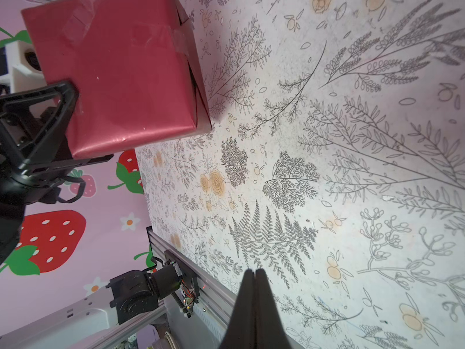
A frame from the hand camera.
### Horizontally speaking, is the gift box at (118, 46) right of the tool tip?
No

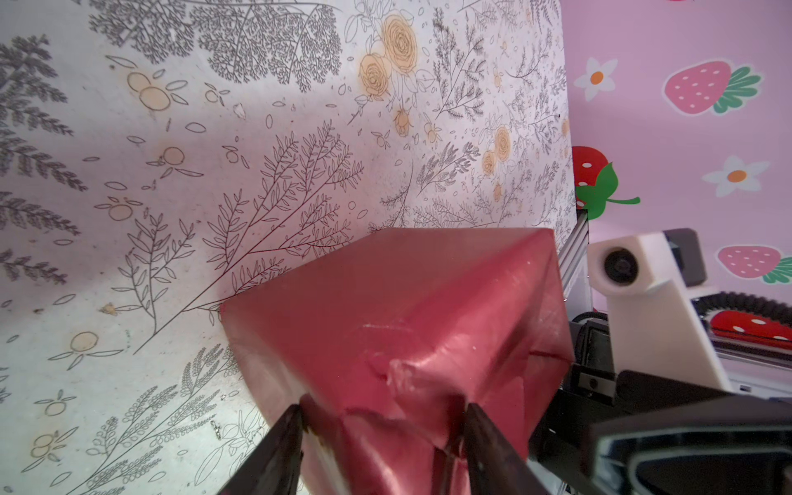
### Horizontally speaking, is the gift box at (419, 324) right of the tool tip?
Yes

